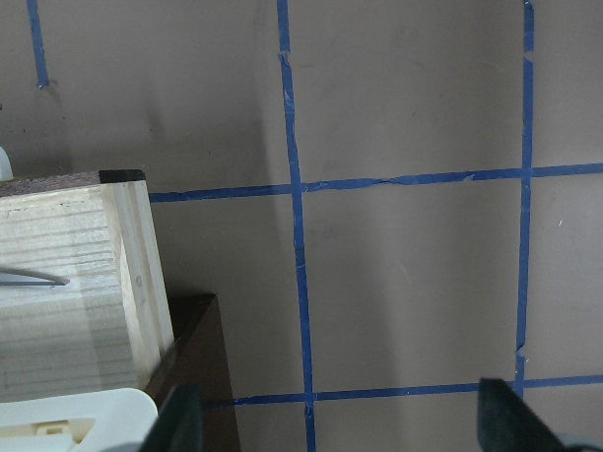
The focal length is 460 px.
> Which object has the greater depth, point [115, 232] or point [377, 212]?
Point [377, 212]
> At what distance from the camera does point [482, 136] appear? A rough figure will do.
About 466 millimeters
> How far off is point [377, 212] from point [397, 139]? A rough figure will do.
About 77 millimeters
> What is the true 3D distance from point [482, 136] to point [527, 352]? A rough figure will do.
About 246 millimeters
> Give me the range from the camera to point [264, 183]. A rough figure will do.
About 477 millimeters
> In this image, is point [518, 88] over 300 millimeters away from the camera? Yes or no?
Yes
